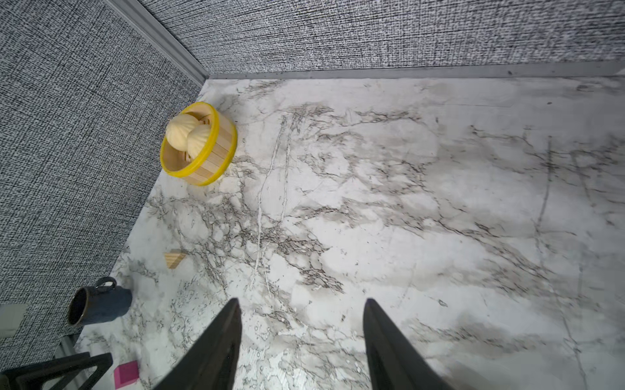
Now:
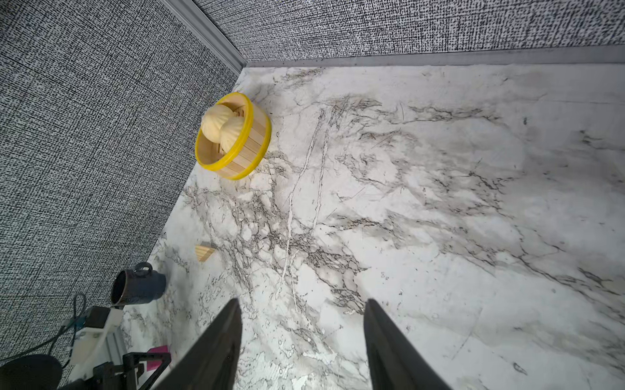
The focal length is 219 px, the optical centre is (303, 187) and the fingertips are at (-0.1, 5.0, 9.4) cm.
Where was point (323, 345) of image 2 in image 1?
[296, 321]
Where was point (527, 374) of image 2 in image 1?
[448, 306]
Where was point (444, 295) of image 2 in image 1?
[389, 259]
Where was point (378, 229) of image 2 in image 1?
[336, 214]
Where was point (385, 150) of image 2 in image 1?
[339, 148]
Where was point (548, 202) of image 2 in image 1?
[454, 178]
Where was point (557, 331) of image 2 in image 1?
[464, 270]
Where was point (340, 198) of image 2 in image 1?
[304, 192]
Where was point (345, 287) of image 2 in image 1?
[312, 267]
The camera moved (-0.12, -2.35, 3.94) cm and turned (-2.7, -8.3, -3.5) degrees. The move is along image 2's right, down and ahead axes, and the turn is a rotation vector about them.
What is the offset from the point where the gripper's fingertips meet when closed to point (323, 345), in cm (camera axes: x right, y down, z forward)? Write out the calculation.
Match in image 1: (296, 321)
Lens distortion: small
Without the rotation = (296, 321) rotated by (2.7, 8.3, 3.5) degrees = (320, 308)
Disparity in y = 308 − 345 = -37 px
Pixels from centre = 308 − 187 = 121 px
Depth = (focal length × move down − pixels from centre × move ahead) ÷ disparity = (219 × (-2.35) − 121 × 3.94) ÷ (-37) = (-514.65 − 476.74) ÷ (-37) = -991.39 ÷ (-37) = 26.8 cm
Right of the camera ≈ 2.5 cm
Down from the camera ≈ 18.2 cm
Offset = (right, down, depth) − fingertips = (2.5, 18.2, 26.8) − (-0.1, 5.0, 9.4) = (2.6, 13.2, 17.4) cm
If I closed now, would that point be between the fingertips? no
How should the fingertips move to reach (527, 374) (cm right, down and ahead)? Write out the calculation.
Match in image 1: (448, 306)
Lens distortion: small
Without the rotation = (448, 306) rotated by (2.7, 8.3, 3.5) degrees = (486, 316)
Disparity in y = 316 − 374 = -58 px
Pixels from centre = 316 − 187 = 129 px
Depth = (focal length × move down − pixels from centre × move ahead) ÷ disparity = (219 × (-2.35) − 129 × 3.94) ÷ (-58) = (-514.65 − 508.26) ÷ (-58) = -1022.91 ÷ (-58) = 17.6 cm
Right of the camera ≈ 18.1 cm
Down from the camera ≈ 14.1 cm
Offset = (right, down, depth) − fingertips = (18.1, 14.1, 17.6) − (-0.1, 5.0, 9.4) = (18.2, 9.1, 8.2) cm
If I closed now, would that point be between the fingertips? no
